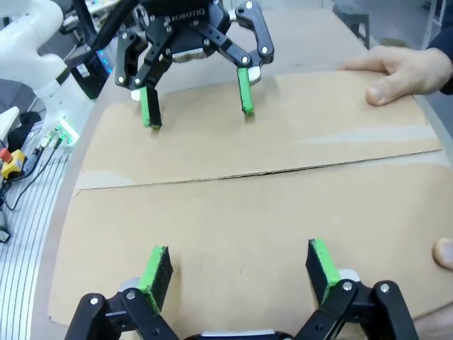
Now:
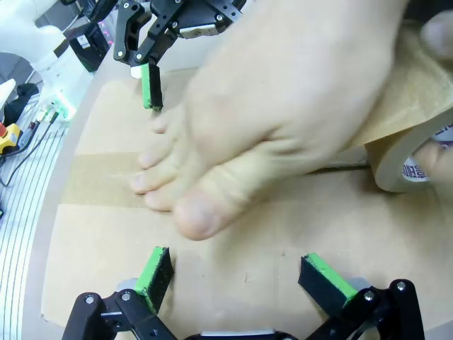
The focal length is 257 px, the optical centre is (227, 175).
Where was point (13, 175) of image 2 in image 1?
[18, 199]
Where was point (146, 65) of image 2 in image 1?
[144, 88]
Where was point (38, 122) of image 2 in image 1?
[42, 148]
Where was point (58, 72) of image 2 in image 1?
[60, 99]
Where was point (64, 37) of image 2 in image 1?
[66, 66]
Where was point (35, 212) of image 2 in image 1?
[42, 235]
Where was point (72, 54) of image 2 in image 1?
[73, 81]
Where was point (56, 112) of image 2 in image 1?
[60, 139]
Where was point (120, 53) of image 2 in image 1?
[121, 78]
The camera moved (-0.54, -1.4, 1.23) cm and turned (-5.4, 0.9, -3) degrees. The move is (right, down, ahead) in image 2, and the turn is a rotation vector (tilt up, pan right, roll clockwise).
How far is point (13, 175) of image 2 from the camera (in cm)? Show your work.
In image 1: (18, 199)
Lens distortion: too large to triangulate
Depth by eye ≈ 55.6 cm
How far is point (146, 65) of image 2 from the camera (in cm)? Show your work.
In image 1: (144, 88)
Lens distortion: too large to triangulate
Depth by eye ≈ 19.3 cm
